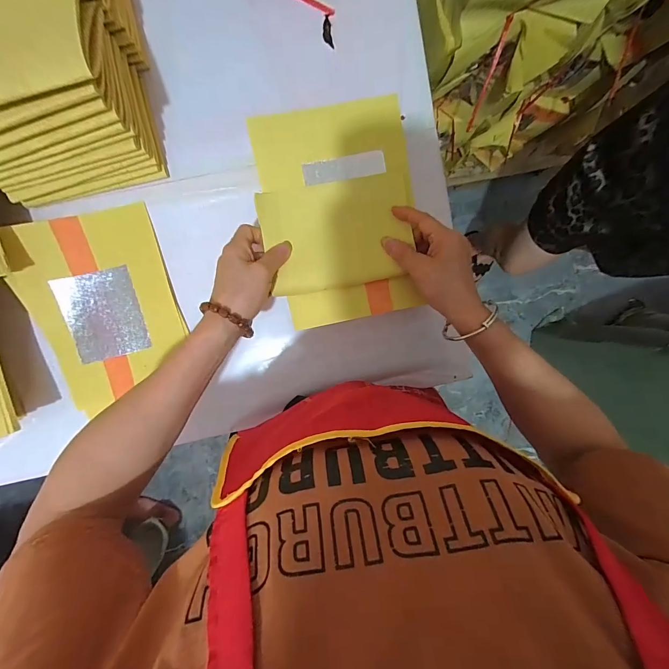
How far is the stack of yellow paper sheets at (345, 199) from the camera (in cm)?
36.1
